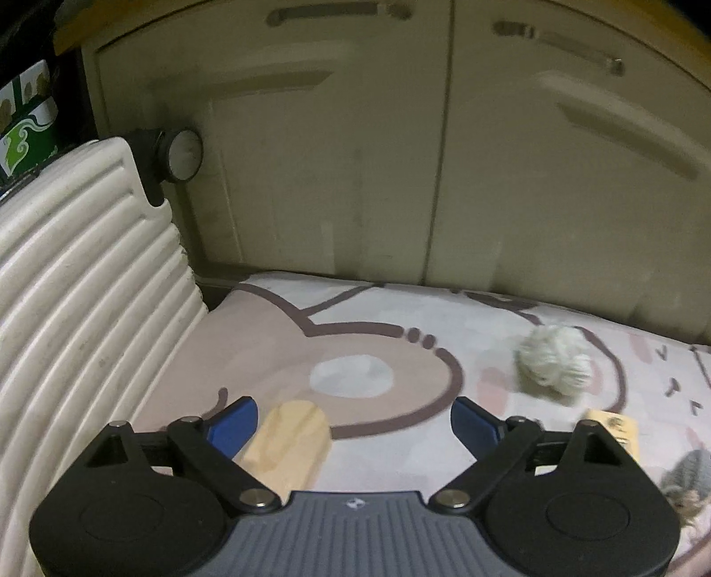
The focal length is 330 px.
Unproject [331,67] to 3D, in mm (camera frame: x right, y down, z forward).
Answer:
(-17, -192, 194)

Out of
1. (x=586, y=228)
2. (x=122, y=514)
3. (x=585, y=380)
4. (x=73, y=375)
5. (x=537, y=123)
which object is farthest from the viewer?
(x=586, y=228)

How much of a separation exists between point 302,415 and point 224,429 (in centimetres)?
10.5

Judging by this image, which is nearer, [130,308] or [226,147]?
[130,308]

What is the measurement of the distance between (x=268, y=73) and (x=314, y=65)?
3.9cm

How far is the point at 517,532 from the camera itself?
0.046 m

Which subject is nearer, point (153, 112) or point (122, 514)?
point (122, 514)

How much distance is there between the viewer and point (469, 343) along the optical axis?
275mm

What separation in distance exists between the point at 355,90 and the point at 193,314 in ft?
0.827

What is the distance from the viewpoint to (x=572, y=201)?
22.5cm

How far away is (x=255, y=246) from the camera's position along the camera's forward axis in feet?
1.100

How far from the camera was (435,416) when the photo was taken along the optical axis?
8.99 inches

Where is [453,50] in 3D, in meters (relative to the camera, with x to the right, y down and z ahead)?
(0.070, -0.193, 0.166)

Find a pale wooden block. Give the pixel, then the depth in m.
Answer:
(289, 440), 0.195 m

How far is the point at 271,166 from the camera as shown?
0.266 metres

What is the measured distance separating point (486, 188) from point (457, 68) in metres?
0.103

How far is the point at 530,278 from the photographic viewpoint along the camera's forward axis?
29.2 cm

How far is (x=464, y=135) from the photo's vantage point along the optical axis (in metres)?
0.215
